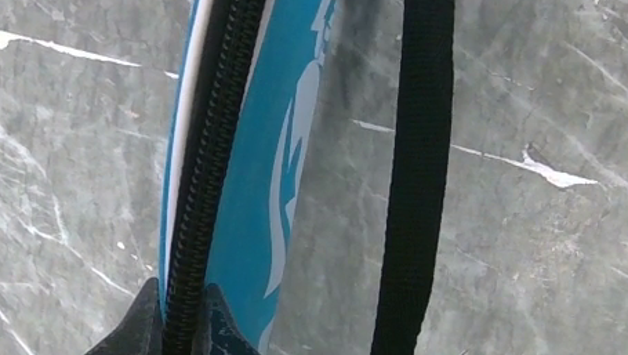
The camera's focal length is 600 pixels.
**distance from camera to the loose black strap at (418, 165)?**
30.6 centimeters

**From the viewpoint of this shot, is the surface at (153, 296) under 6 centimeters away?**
no

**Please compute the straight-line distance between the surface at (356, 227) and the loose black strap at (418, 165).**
4.4 centimeters

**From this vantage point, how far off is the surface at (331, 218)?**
31.6 centimeters

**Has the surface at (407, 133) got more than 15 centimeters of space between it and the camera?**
yes

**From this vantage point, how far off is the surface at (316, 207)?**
31.5 centimeters

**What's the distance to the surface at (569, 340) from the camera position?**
31.3 centimeters

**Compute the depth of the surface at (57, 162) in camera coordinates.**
32.7 centimeters

